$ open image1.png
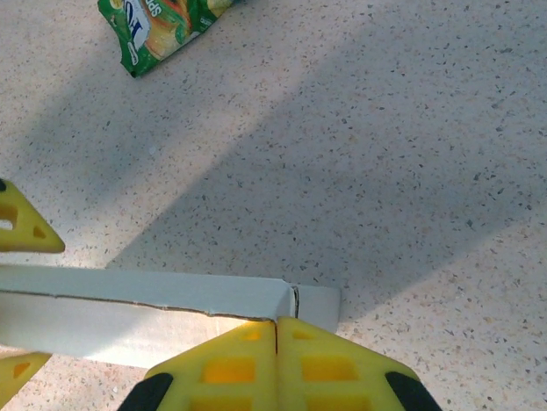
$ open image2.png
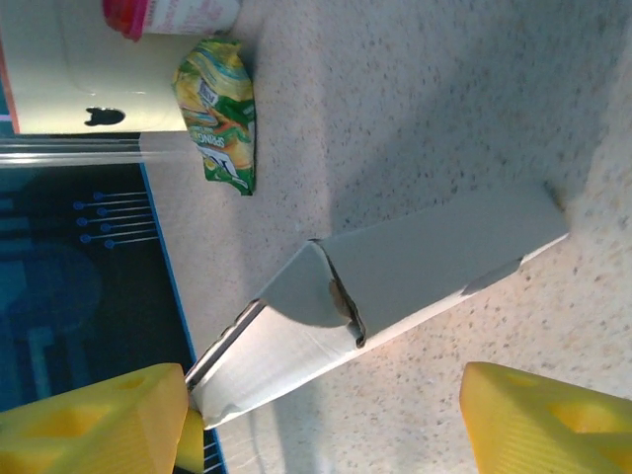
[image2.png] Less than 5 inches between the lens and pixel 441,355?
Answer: no
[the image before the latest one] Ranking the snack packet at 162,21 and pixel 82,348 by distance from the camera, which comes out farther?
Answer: the snack packet at 162,21
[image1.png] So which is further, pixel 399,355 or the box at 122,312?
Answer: pixel 399,355
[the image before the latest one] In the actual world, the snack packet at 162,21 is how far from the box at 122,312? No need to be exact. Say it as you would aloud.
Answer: eleven inches
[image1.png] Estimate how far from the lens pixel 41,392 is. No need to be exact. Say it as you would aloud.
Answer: ten inches
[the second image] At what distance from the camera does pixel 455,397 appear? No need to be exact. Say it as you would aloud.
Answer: nine inches
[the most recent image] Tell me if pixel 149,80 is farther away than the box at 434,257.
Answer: yes
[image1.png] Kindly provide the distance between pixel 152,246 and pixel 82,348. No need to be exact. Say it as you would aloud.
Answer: six inches
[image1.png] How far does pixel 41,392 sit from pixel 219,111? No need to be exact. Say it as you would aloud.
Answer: eleven inches
